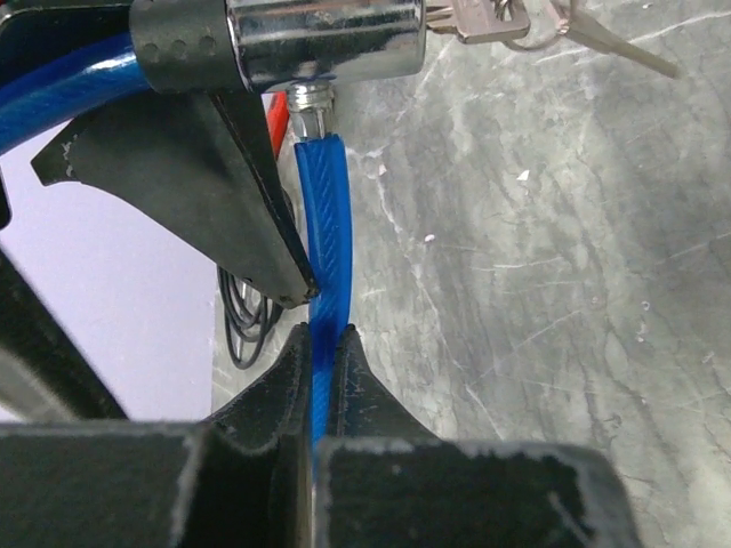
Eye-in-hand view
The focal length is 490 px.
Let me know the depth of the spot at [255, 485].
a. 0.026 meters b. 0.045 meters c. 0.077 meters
b
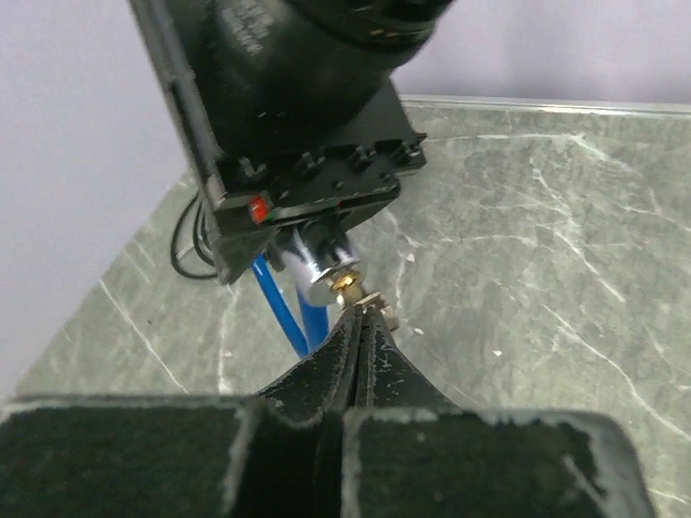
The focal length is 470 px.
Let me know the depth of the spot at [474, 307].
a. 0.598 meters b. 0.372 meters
b
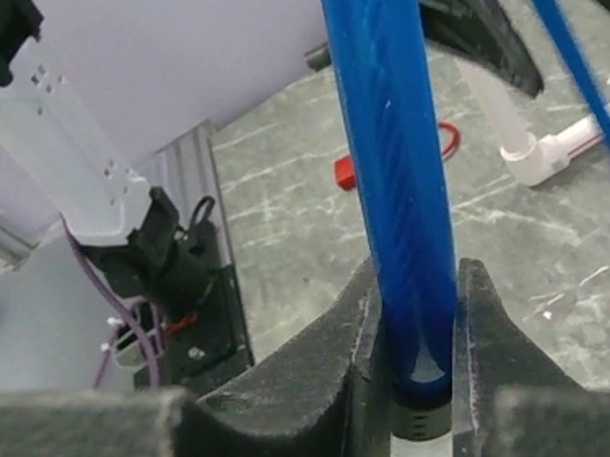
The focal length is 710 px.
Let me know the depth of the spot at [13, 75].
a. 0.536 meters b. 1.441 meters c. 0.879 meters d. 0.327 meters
a
